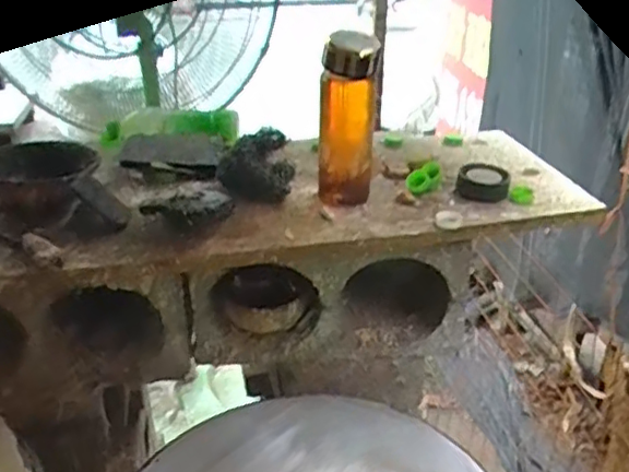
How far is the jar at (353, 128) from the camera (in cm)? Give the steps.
Edge pixels: (353, 30), (340, 206)
True size ≈ 21.7 cm
Size in the image = √((353 − 340)² + (206 − 30)²) = 176 px
Focal length ≈ 670 px
Depth = focal length × true size ÷ size in the image = 670 × 21.7 ÷ 176 = 82.6 cm
